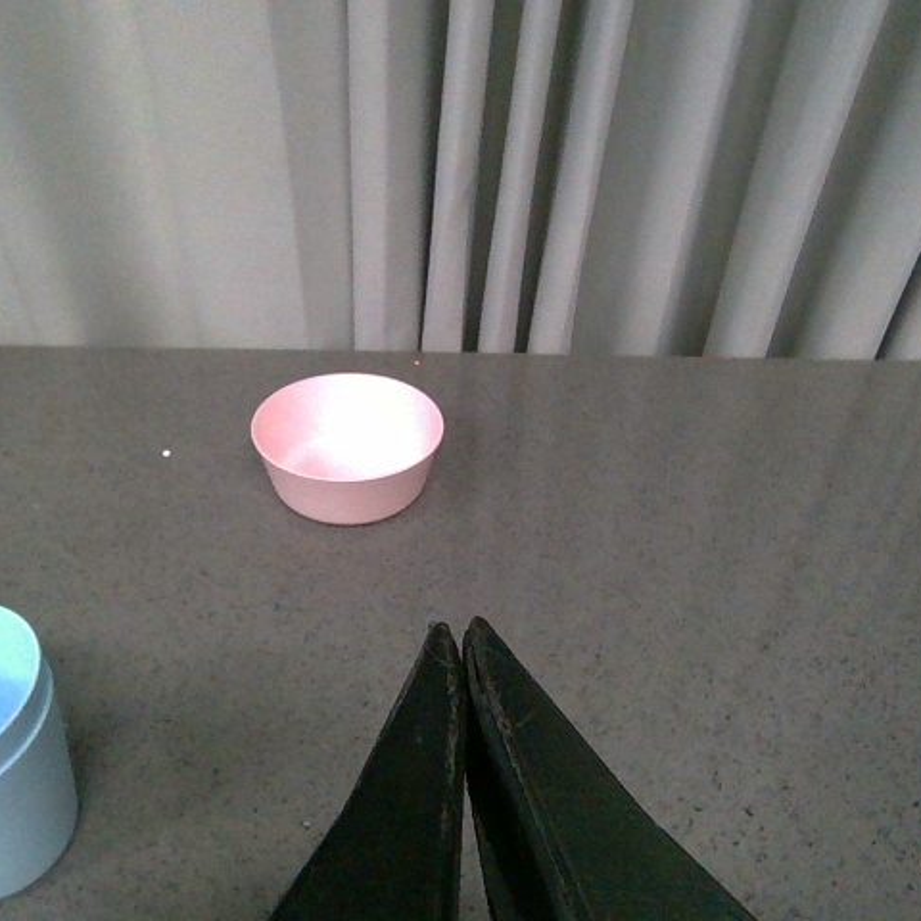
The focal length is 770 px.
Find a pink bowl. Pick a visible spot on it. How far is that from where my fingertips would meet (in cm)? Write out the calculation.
Where the fingertips would meet: at (455, 641), depth ≈ 10.0 cm
Pink bowl: at (346, 442), depth ≈ 53.3 cm
Forward = object depth - fingertip depth = 53.3 - 10.0 = 43.3 cm
Right of the fingertips ≈ -4.2 cm
Down from the fingertips ≈ -4.1 cm
Distance = √(forward² + right² + down²) = √(43.3² + (-4.2)² + (-4.1)²) = 43.7 cm
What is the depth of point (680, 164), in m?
0.564
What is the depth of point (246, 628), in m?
0.399
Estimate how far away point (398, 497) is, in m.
0.459
